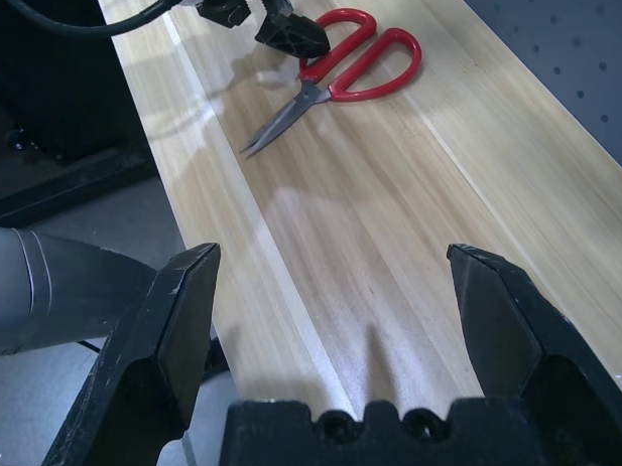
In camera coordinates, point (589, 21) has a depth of 26 centimeters.
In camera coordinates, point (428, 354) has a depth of 22 centimeters.
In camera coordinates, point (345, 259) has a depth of 25 centimeters.
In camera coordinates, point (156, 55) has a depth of 32 centimeters.
